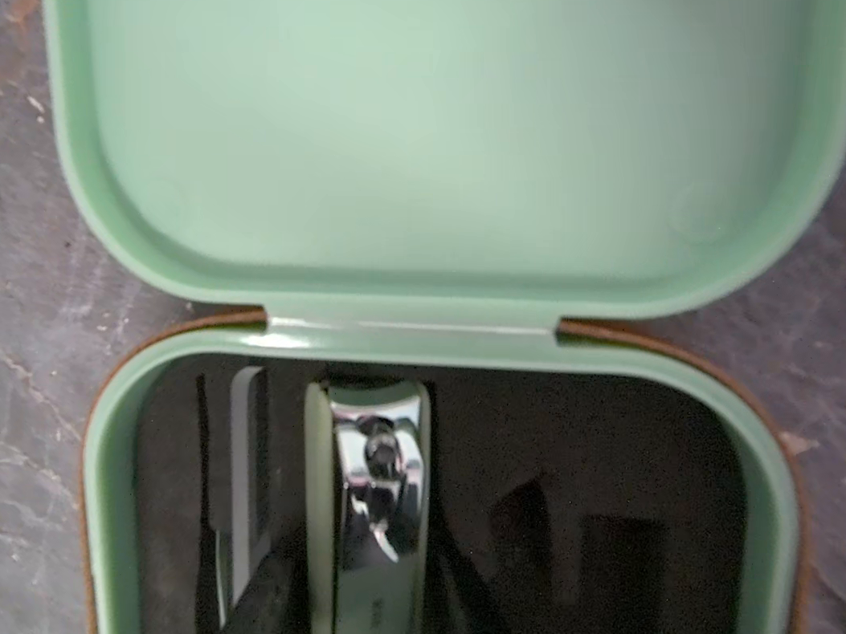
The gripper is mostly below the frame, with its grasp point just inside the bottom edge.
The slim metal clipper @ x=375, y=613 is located 1.2 cm from the end effector's fingertips.
